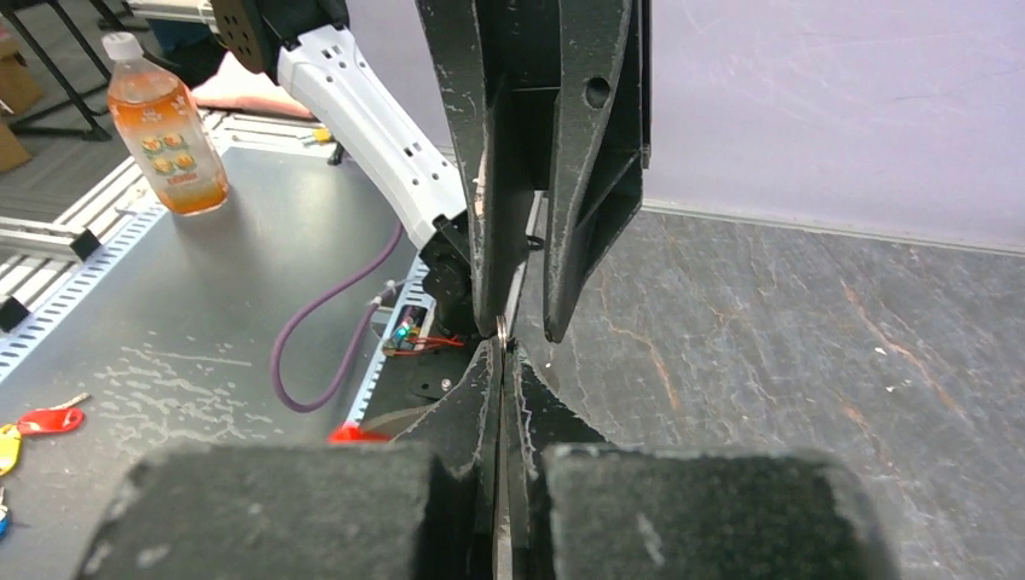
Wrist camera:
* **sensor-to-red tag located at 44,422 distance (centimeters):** 45.9
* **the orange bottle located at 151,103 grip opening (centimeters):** 8.1
